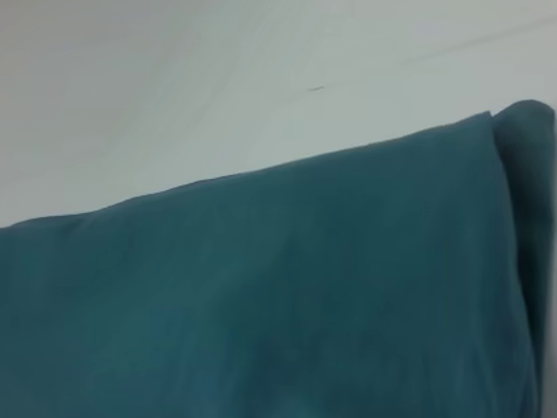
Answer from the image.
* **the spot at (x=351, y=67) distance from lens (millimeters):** 414
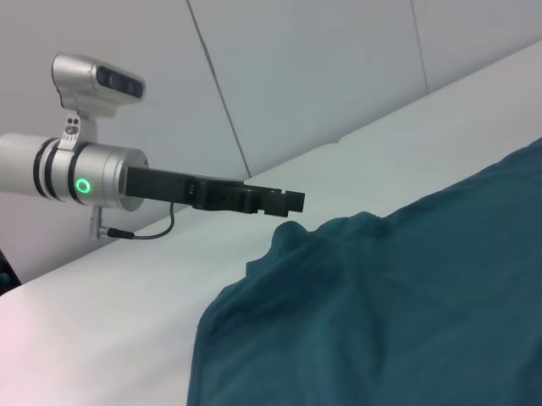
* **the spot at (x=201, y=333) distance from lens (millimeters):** 482
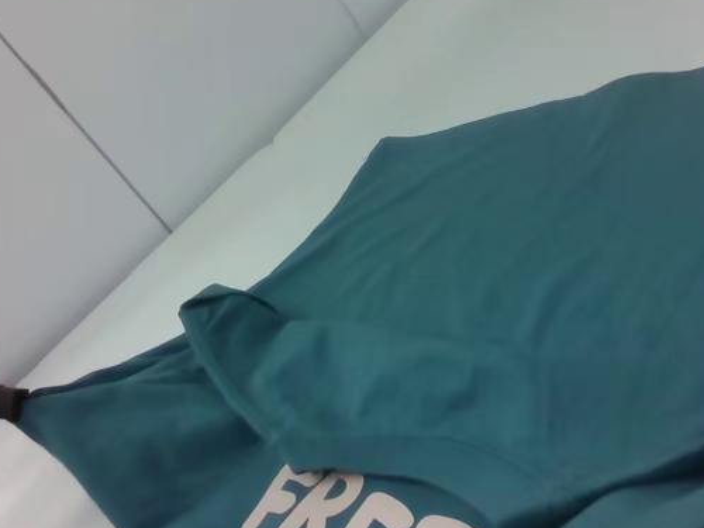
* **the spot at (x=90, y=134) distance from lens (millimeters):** 958
